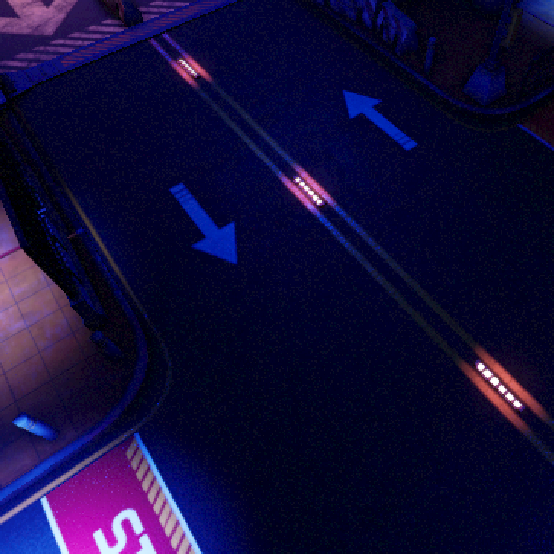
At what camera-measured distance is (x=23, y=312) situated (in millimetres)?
10964

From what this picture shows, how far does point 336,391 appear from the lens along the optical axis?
9.46 metres

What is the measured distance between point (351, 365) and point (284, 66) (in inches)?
380

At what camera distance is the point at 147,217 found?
1219 centimetres

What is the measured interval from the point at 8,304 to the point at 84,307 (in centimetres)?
231

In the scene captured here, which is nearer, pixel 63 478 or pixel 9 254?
pixel 63 478

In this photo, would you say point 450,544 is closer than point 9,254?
Yes

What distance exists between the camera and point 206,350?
1023cm

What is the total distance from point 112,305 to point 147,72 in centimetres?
809

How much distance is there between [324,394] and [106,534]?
171 inches

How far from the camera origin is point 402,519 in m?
8.22

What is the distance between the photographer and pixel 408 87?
1367 cm

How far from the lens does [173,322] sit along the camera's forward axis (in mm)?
10638

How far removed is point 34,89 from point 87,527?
40.5 ft

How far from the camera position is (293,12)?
52.7 feet

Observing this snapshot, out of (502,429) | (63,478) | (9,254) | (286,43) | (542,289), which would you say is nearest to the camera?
(502,429)

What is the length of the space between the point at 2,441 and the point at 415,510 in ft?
24.6

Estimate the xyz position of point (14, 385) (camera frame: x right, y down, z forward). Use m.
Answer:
(-4.99, 2.07, 10.13)

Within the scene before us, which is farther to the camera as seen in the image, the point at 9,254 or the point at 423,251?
the point at 9,254

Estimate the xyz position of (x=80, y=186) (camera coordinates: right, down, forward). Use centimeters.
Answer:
(-491, -231, 1294)

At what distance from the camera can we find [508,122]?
1257 centimetres

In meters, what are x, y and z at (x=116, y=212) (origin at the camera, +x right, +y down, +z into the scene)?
(-3.84, -1.59, 12.37)

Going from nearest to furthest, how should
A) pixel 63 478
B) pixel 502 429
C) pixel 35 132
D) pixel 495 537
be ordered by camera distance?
pixel 495 537, pixel 502 429, pixel 63 478, pixel 35 132
